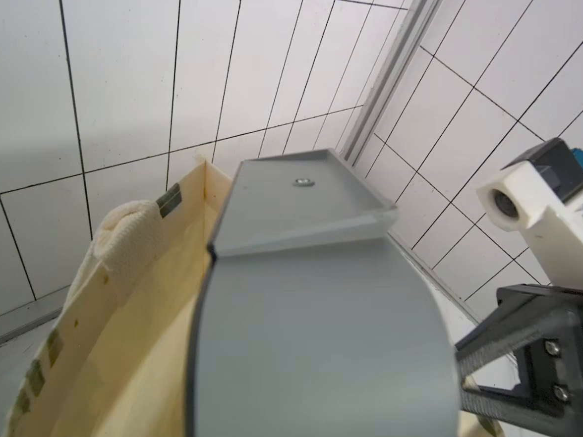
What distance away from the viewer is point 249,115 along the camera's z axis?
0.42m

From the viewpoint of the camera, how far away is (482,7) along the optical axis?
433mm

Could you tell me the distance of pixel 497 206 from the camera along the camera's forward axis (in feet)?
0.62

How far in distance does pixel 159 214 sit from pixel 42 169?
176 millimetres

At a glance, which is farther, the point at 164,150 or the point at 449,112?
the point at 449,112

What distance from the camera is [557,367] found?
0.16 metres

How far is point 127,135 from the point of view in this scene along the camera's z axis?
0.33 metres

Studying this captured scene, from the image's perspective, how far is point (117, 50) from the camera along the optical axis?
0.27 m

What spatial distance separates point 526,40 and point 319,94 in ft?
0.94

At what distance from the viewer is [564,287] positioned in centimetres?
18.5

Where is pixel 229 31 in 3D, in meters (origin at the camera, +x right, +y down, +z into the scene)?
(-0.056, -0.165, 0.319)

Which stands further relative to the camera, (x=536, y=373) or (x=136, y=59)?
(x=136, y=59)

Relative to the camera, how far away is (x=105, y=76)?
277 millimetres

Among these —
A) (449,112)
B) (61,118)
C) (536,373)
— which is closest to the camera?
(536,373)

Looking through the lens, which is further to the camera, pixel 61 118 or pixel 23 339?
pixel 23 339

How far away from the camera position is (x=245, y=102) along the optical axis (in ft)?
1.30

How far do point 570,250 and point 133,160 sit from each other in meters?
0.36

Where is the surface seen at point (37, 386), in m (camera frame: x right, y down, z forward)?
(-0.084, 0.052, 0.123)

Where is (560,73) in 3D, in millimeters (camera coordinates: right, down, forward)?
(350, -176, 392)

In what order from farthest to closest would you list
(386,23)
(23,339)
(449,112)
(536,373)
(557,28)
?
(449,112)
(386,23)
(557,28)
(23,339)
(536,373)

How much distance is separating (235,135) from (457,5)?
36.5 centimetres

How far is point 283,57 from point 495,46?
11.95 inches

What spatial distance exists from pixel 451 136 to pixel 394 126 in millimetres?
103
